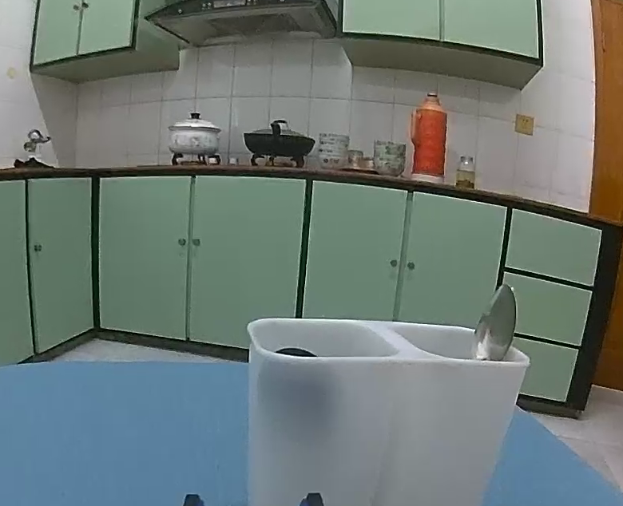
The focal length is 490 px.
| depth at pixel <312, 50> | 2264 mm. |
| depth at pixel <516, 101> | 2100 mm. |
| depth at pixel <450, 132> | 2181 mm. |
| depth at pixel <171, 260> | 1951 mm. |
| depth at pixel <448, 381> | 227 mm. |
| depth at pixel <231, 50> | 2343 mm. |
